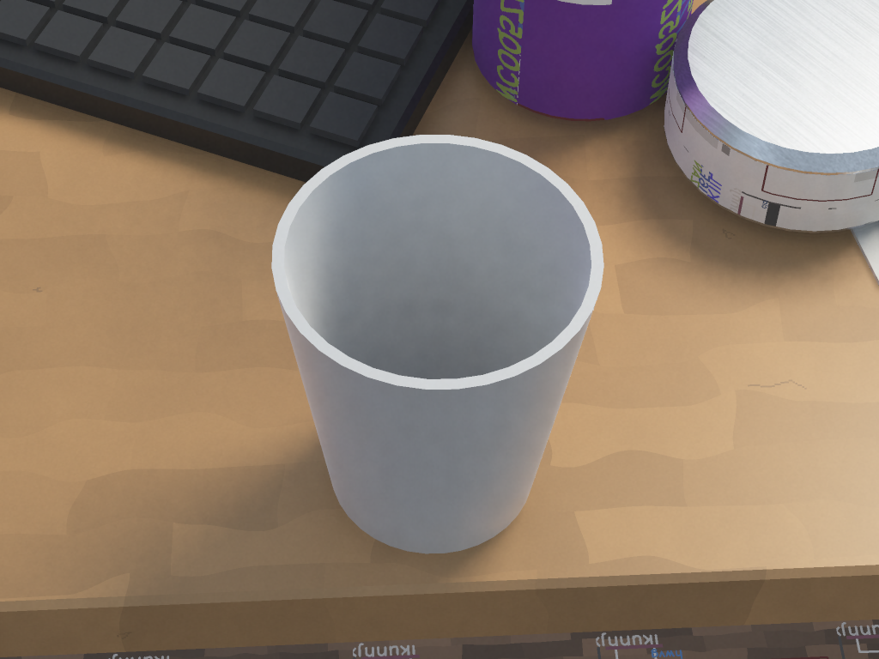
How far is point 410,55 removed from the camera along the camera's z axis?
65.2 centimetres

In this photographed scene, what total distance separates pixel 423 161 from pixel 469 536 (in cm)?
10.2

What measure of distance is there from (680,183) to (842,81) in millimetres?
59

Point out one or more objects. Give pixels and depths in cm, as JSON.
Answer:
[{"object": "cup", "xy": [435, 305], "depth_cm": 56.2}]

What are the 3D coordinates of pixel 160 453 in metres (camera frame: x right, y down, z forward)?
(-0.078, 0.035, 0.573)

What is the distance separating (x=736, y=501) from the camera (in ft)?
1.860

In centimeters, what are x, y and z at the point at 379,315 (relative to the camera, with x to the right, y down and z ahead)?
(-1.6, -0.4, 56.0)

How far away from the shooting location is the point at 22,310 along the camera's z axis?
0.604 meters

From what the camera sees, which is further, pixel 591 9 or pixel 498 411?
pixel 591 9

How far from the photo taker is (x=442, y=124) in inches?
25.70

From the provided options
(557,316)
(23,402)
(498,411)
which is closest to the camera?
(498,411)

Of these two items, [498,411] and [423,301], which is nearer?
[498,411]

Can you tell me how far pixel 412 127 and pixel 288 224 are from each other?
0.147 m

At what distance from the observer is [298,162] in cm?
62.8

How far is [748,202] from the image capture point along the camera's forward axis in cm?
61.7

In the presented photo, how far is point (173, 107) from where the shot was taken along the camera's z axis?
2.087 feet

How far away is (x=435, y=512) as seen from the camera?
20.96 inches

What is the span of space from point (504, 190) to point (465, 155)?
0.014m
